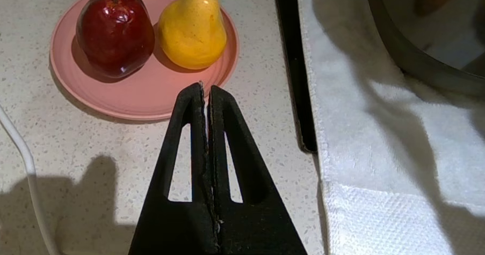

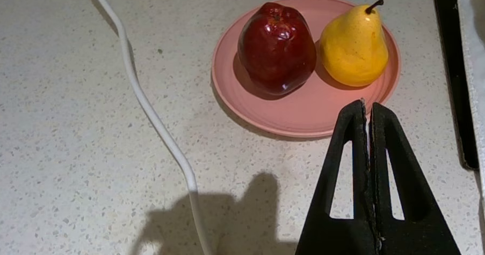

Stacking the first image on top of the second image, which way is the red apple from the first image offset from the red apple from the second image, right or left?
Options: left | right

left

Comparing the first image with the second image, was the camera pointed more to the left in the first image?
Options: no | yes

no

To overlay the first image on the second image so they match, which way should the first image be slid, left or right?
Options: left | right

right

